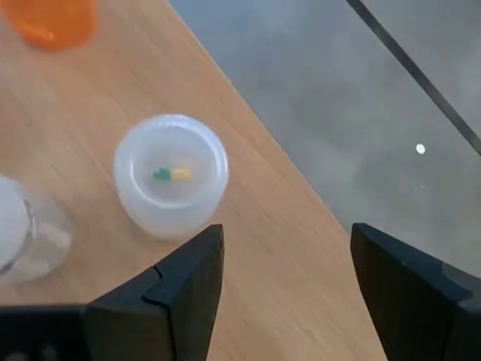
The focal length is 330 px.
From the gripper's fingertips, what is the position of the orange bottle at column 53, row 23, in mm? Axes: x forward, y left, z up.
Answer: (25, 97, 84)
